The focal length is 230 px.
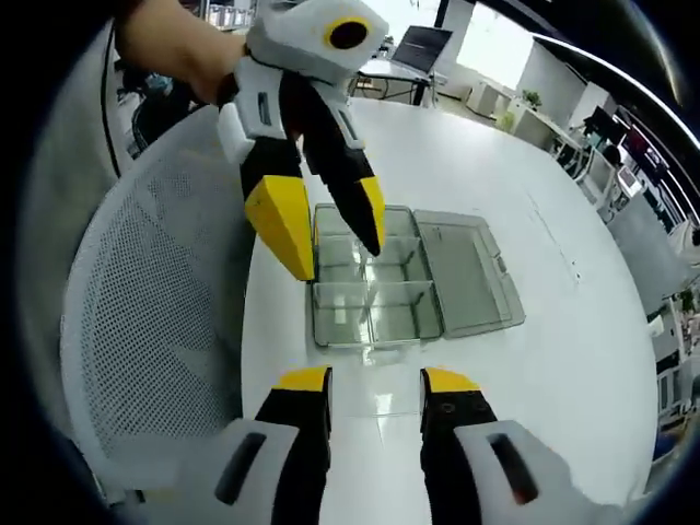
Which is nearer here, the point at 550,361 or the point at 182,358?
the point at 182,358

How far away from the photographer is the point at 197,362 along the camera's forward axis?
0.159 meters

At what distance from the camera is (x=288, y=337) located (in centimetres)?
21.7

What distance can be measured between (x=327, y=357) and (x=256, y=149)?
0.632 feet

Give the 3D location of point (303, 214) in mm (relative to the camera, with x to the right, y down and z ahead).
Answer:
(-28, -22, 95)

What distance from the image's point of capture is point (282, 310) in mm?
232

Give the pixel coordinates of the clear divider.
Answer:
(377, 403)

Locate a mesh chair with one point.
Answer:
(153,361)

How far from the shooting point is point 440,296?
216 millimetres

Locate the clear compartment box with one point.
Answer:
(372,290)

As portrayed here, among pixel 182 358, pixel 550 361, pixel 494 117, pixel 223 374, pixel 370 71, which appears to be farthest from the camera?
pixel 494 117

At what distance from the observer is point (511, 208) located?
413mm

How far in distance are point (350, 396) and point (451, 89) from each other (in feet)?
16.227

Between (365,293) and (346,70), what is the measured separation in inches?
7.59

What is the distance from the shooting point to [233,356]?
0.201m

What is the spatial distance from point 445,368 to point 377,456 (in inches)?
4.67

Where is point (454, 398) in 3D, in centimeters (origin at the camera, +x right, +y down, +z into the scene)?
(3.5, 5.4, 7.8)

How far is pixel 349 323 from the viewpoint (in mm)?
236

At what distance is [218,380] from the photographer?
0.562 feet

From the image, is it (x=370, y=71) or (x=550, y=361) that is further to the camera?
(x=370, y=71)
